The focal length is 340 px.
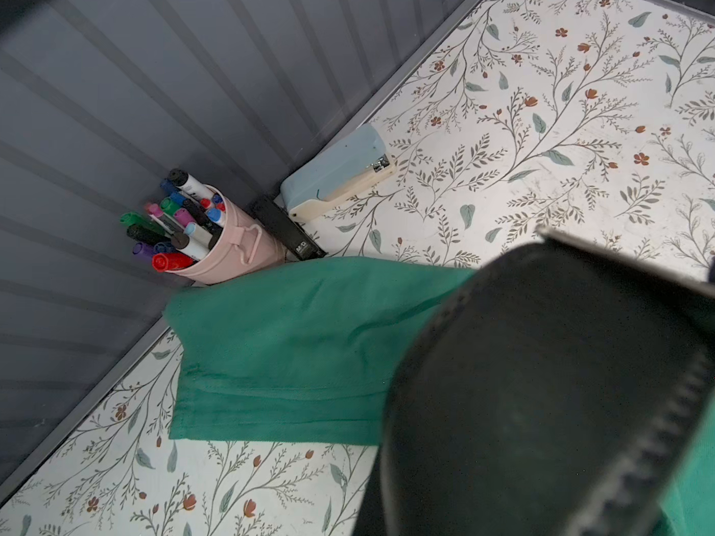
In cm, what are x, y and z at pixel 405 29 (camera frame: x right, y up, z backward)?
(7.3, 33.3, -50.0)

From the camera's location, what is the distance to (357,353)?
379 mm

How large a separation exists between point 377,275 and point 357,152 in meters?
0.140

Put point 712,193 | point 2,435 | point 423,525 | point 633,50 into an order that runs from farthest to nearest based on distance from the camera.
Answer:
point 2,435
point 633,50
point 712,193
point 423,525

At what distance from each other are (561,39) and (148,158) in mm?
535

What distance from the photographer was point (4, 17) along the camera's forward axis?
10.93 inches

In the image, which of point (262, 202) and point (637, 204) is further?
point (262, 202)

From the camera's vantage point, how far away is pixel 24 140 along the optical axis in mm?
326

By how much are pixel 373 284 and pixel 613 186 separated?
29.8 cm

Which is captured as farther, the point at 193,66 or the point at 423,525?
the point at 193,66

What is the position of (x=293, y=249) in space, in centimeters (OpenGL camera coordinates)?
(-7.3, 2.1, -42.9)

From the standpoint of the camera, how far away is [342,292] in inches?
15.62

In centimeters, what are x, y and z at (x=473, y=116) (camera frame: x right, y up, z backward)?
(15.8, 19.3, -44.4)

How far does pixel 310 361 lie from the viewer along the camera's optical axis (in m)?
0.403

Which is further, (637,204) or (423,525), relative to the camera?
(637,204)

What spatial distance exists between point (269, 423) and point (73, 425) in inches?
11.31

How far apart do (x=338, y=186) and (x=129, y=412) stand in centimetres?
36.9

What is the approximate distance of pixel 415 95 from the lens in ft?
1.592

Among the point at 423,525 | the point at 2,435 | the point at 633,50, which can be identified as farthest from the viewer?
the point at 2,435

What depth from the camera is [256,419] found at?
41.0cm

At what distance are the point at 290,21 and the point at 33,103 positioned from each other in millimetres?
241

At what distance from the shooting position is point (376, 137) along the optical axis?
406mm

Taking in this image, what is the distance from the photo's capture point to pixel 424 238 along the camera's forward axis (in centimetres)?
41.5
